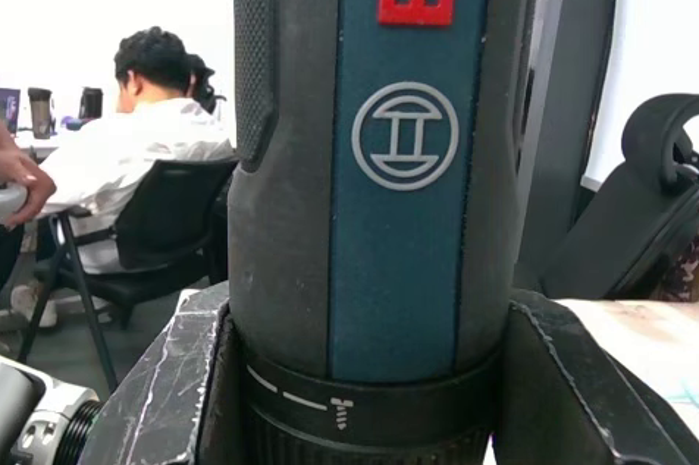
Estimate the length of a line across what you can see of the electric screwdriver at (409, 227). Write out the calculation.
True size ≈ 3.5 cm
Edges: (230, 225), (515, 229)
Apparent size = √((515 − 230)² + (229 − 225)²) = 285 px
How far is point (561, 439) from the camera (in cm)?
6.5
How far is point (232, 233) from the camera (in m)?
0.07
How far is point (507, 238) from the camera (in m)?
0.07
